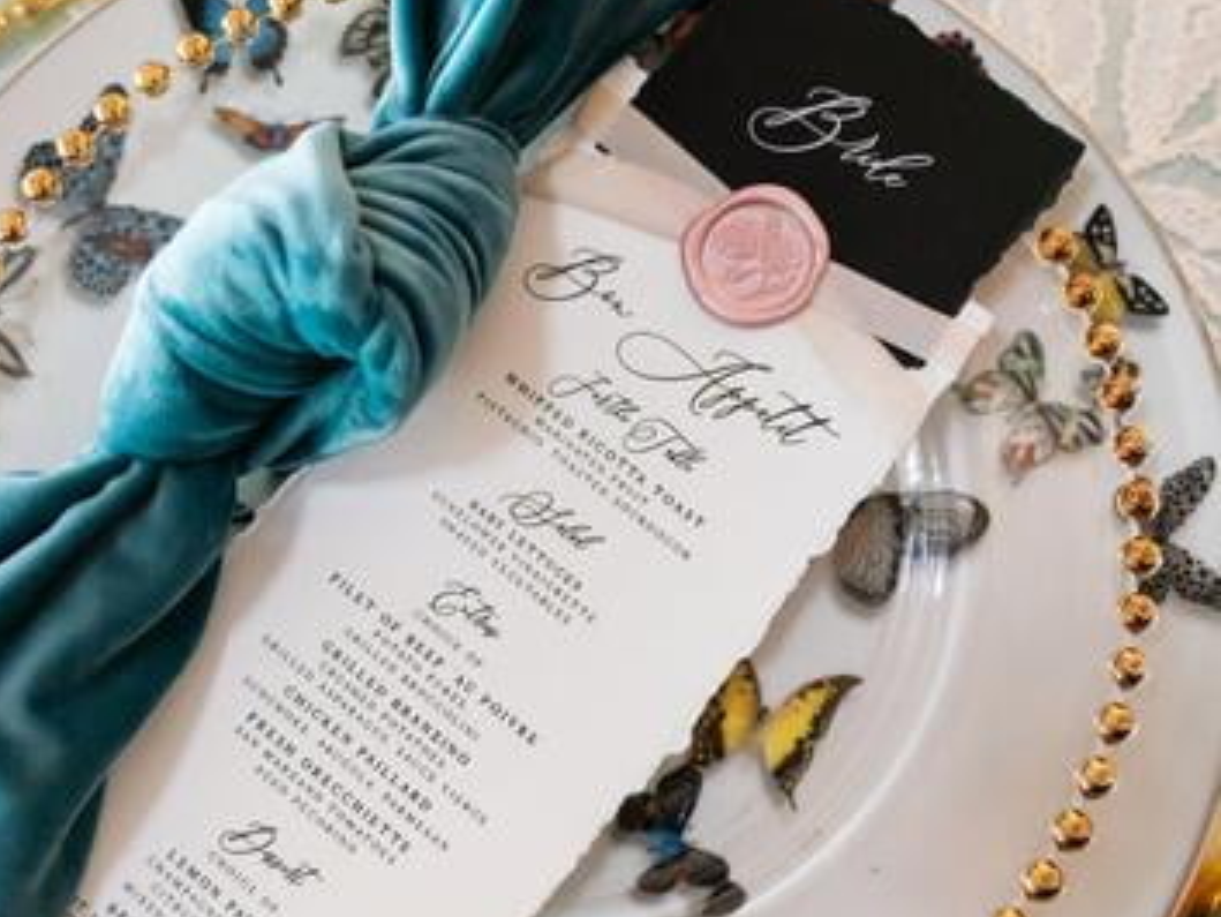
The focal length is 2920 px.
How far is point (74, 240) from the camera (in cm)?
60.3
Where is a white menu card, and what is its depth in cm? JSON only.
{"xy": [441, 707], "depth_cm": 55.4}
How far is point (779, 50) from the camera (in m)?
0.600
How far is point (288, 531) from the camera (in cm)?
56.7
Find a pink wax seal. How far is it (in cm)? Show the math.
Pixel: (755, 254)
Edges: (690, 282), (824, 230)
Span in pixels = sqrt((824 - 690)**2 + (282 - 230)**2) = 144 px
Real span ~ 2.9 cm
Distance = focal length * real span / span in pixels = 2920 * 2.9 / 144 = 58.8 cm
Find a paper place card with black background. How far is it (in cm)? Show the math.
Pixel: (856, 126)
Edges: (686, 36), (1032, 219)
Span in pixels = sqrt((1032 - 686)**2 + (219 - 36)**2) = 391 px
Real span ~ 8.0 cm
Distance = focal length * real span / span in pixels = 2920 * 8.0 / 391 = 59.7 cm
